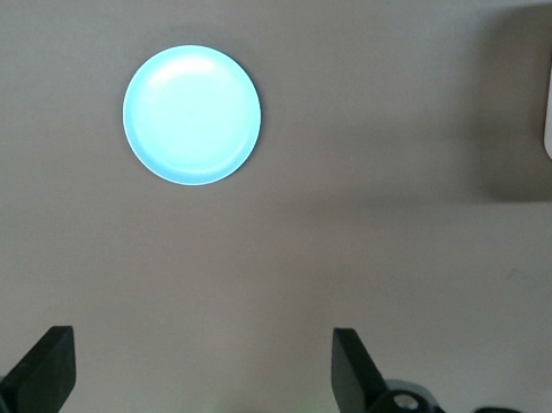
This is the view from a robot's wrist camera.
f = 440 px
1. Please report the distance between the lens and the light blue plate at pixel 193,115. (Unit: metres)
0.594 metres.
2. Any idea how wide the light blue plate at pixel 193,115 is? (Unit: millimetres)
183 millimetres.
